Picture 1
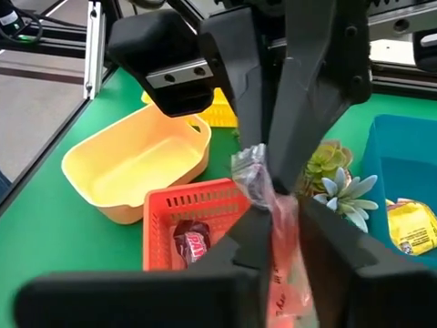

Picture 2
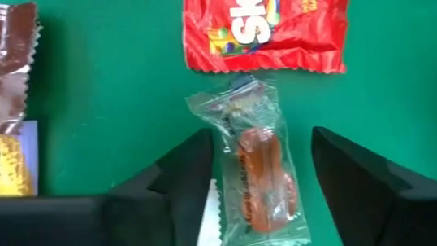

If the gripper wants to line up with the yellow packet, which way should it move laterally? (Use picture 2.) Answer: left
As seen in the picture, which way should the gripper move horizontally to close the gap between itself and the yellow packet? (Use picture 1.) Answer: right
